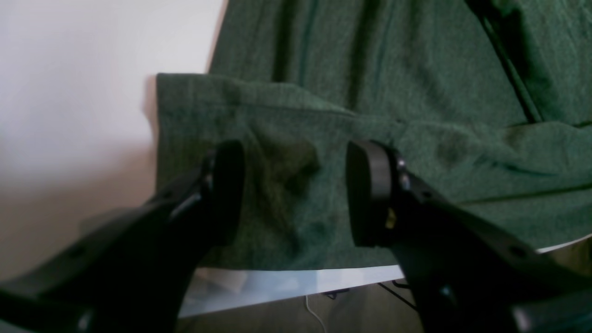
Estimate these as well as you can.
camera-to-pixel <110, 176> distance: 12 centimeters
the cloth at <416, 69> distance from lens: 14 centimeters
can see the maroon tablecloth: N
